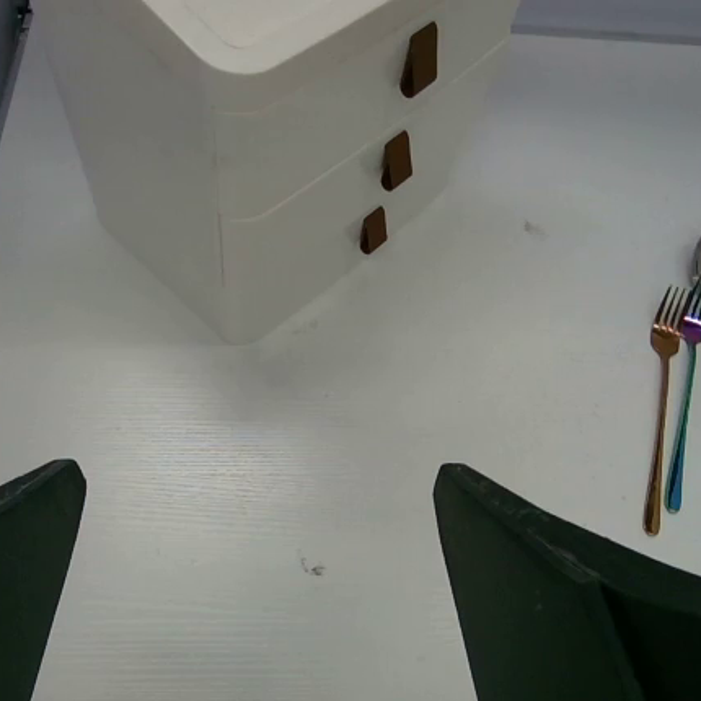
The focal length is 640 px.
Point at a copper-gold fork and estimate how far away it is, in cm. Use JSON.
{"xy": [667, 330], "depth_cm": 51.8}
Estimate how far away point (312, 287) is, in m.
0.496
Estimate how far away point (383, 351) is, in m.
0.503
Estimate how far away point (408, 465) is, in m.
0.466
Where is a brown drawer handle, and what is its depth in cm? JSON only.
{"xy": [398, 147], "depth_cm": 41.5}
